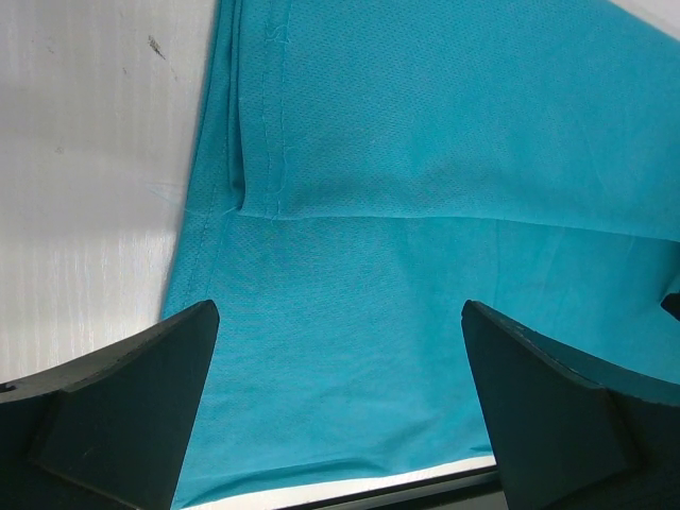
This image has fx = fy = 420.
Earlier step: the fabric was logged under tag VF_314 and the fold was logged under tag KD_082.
Estimate the camera's range to the cloth at (425, 159).
About 19.9 cm
what is distance of the point at (75, 282) to the camera
About 17.1 cm
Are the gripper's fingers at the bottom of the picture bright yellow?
No, they're black.
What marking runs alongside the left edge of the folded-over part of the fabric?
Lines of stitching.
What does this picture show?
A teal-blue piece of fabric with a folded-over section lies on a pale surface, with two dark gripper fingers reaching in from the lower corners.
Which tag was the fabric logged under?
The fabric was logged under tag VF_314.
